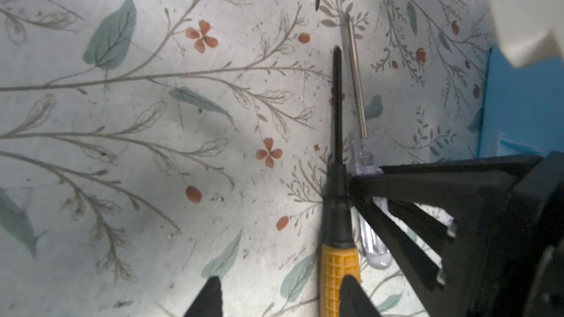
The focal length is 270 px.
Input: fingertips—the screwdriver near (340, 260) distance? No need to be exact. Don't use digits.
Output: six centimetres
